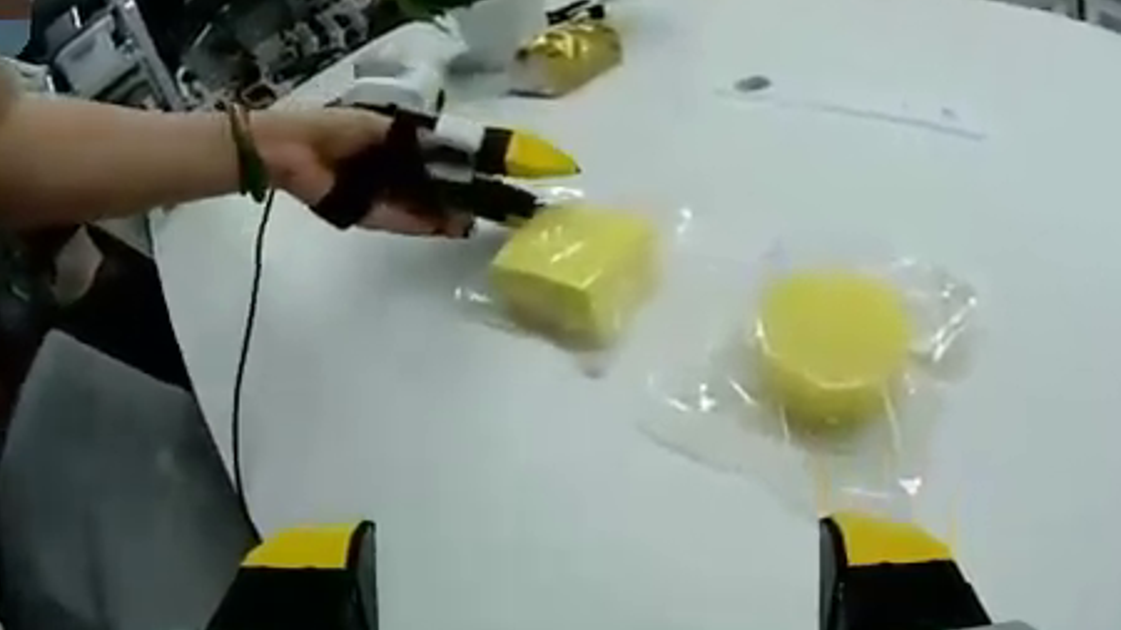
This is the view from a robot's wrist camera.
the yellow silicone block at <579, 267> width (real): 10 cm
viewer distance to the yellow silicone block at <579, 267>: 30 cm
